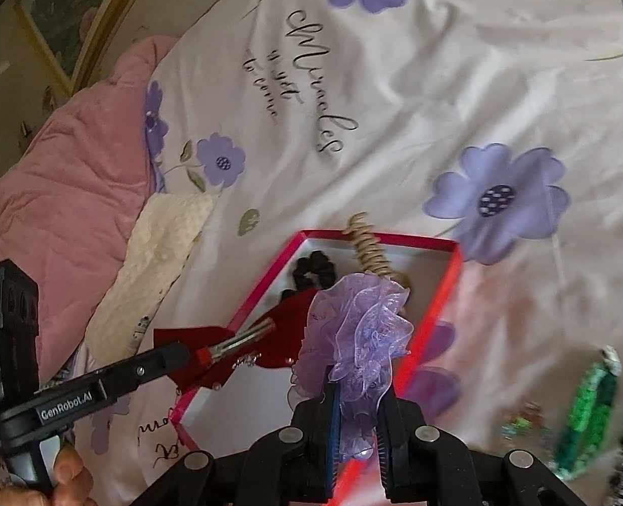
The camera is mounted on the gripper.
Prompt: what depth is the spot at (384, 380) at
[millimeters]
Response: Close to 101 millimeters.

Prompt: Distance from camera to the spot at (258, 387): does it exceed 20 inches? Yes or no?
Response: No.

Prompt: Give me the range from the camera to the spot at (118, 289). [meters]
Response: Approximately 0.614 meters.

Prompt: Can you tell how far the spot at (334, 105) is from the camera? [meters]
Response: Roughly 0.438 meters.

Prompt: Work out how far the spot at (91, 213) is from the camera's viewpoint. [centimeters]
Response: The spot at (91, 213) sits about 59.3 centimeters away.

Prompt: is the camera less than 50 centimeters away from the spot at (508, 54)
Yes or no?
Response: Yes.

